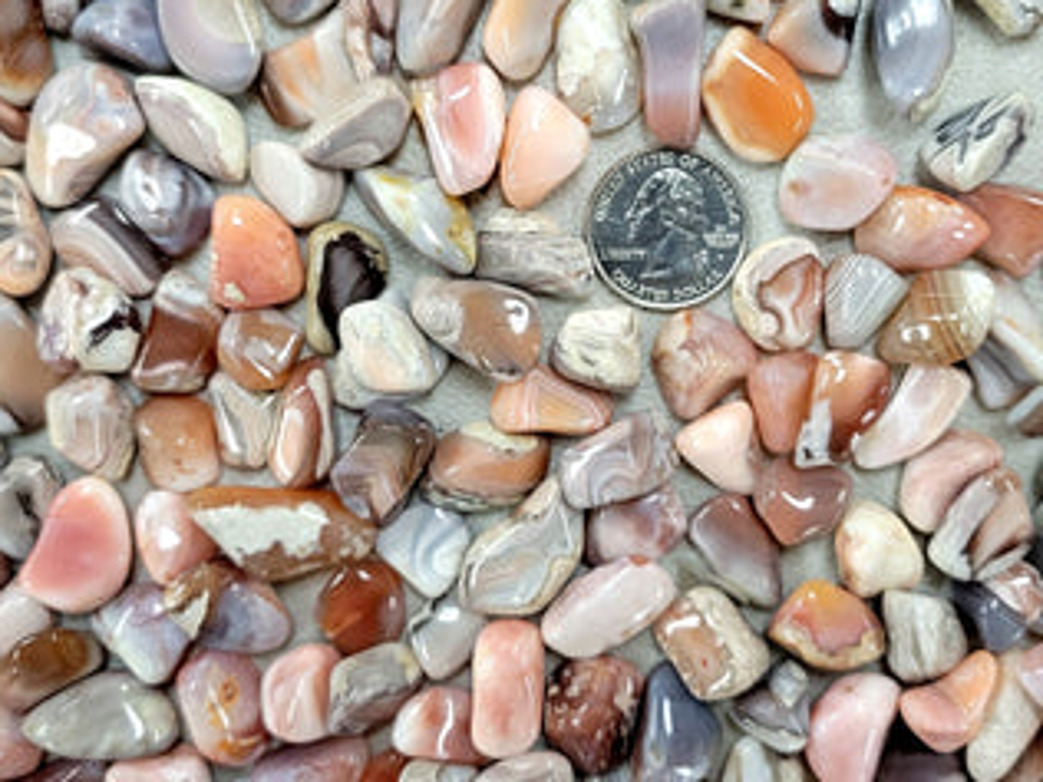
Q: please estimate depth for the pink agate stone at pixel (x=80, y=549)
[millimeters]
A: 287
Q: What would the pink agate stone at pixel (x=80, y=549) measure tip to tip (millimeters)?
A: 21
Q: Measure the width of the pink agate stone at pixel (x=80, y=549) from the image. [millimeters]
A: 15
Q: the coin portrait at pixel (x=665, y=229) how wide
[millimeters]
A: 25
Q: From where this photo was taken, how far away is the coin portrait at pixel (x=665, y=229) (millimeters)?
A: 291
